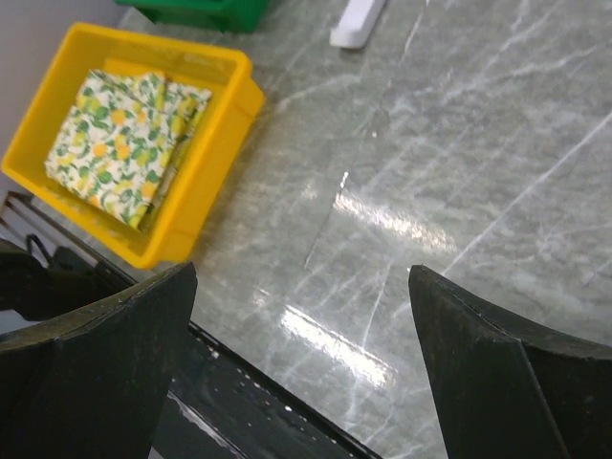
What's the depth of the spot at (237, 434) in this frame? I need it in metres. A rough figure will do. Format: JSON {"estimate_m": 0.35}
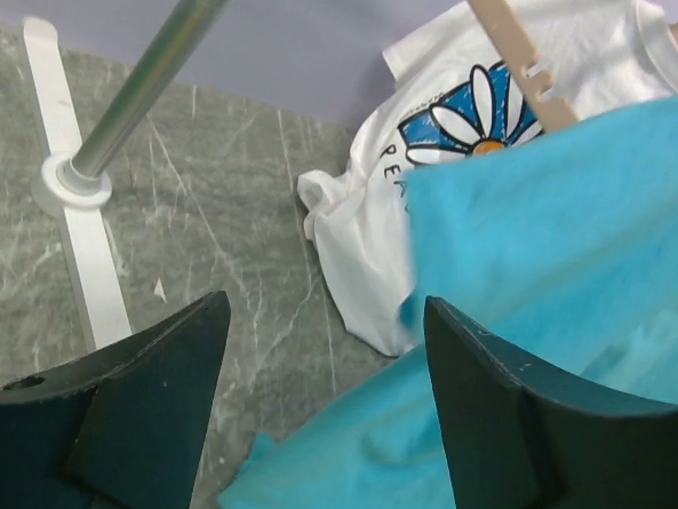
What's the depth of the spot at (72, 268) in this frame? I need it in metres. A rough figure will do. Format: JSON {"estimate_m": 0.36}
